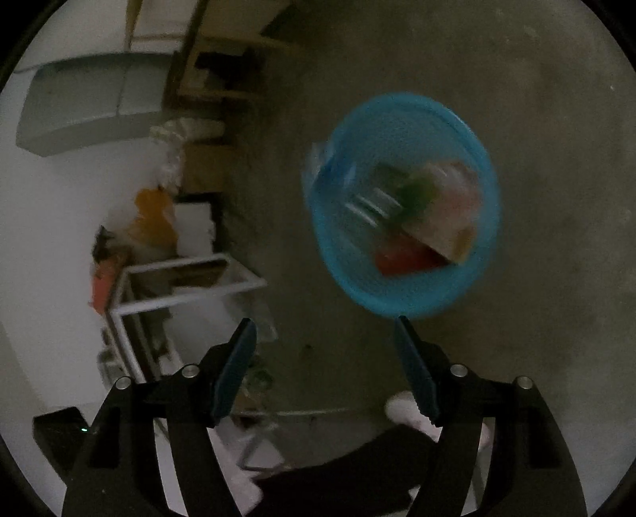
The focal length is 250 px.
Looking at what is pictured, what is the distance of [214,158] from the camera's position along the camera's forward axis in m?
1.205

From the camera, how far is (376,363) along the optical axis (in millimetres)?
584

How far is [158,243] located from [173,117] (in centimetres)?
87.7

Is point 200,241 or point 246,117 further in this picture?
point 200,241

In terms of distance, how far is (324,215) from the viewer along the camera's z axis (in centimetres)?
36.7

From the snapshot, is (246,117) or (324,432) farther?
(246,117)

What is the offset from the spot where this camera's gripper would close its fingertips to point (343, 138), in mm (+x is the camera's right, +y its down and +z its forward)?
(24, -213, 189)

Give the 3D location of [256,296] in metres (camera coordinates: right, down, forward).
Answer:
(-0.330, 0.165, 1.130)

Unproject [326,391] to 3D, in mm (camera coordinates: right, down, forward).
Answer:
(4, 457, 779)

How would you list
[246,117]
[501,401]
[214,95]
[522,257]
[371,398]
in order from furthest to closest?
[246,117] > [214,95] > [371,398] > [522,257] > [501,401]

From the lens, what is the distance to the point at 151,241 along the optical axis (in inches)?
55.23

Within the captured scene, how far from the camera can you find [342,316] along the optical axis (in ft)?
2.167

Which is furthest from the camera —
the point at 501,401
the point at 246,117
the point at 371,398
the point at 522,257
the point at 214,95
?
the point at 246,117

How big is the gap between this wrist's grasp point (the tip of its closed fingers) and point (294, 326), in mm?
788

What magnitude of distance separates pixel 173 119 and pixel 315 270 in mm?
1370

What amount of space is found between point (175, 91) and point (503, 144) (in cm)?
120.8

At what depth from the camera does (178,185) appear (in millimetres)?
1223

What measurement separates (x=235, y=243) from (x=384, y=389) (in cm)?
105.3

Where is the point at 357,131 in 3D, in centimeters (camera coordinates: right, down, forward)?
(4.5, -18.3, 30.7)

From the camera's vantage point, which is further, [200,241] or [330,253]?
[200,241]

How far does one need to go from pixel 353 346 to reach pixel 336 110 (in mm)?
638

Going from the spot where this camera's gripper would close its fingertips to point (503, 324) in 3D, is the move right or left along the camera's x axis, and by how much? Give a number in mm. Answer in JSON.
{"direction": "right", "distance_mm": 306}

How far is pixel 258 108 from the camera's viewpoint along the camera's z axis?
0.895 m

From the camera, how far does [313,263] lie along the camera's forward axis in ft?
2.405

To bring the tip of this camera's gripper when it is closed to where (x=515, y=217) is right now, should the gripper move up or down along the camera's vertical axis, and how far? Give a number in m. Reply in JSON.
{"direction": "up", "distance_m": 0.107}

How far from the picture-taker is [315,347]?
31.24 inches

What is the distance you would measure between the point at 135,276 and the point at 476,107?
205.2 cm
